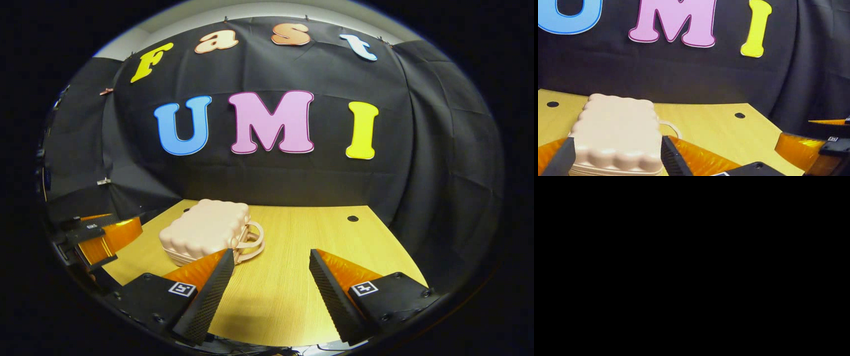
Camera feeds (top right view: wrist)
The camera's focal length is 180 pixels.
Query: Check: the pale pink scalloped suitcase seen at (x=613, y=121) nearer than 0.28 meters to camera? Write 1 for yes and 0 for no.
Result: 0
Query: Compute the depth difference, pixel (x=764, y=104) minus pixel (x=683, y=88).
Result: Pixel (x=764, y=104) sits 0.266 meters further back.
Query: Depth reading at pixel (x=582, y=80)?
Result: It's 0.652 meters away.
